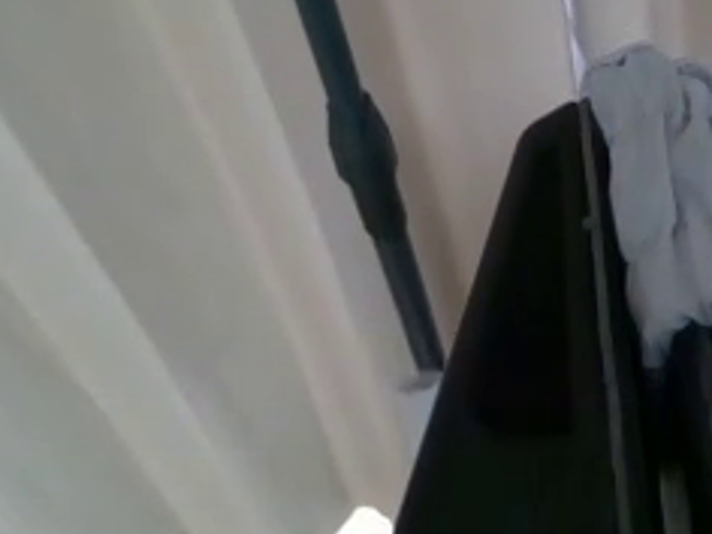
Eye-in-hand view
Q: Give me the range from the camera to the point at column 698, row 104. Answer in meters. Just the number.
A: 0.092
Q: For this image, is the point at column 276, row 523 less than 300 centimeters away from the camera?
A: Yep
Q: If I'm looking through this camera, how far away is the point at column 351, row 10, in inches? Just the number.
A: 26.6
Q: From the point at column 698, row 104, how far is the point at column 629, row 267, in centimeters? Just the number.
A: 2.2
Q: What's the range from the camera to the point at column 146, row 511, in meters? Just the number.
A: 1.156
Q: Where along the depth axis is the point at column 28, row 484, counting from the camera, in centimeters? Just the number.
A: 103.4
